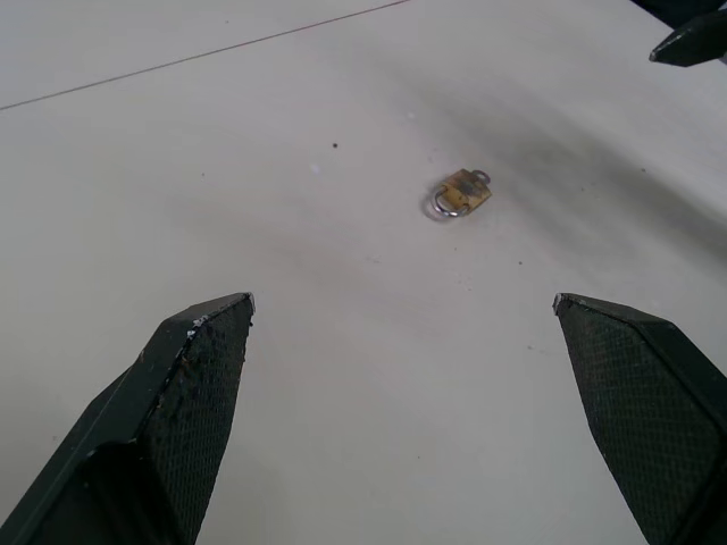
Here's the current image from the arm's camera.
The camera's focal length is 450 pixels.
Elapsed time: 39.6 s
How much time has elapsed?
39.6 seconds
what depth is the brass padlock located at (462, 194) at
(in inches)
9.4 inches
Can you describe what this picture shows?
A small brass-coloured padlock lies on a pale, slightly marked surface with a thin reddish line across it, and dark gripper fingers reach in from the bottom corners.
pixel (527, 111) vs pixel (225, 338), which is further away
Pixel (527, 111)
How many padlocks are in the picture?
There is one padlock.
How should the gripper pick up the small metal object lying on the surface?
Close the fingers gently on opposite sides of its body and check that the grip is firm before lifting.
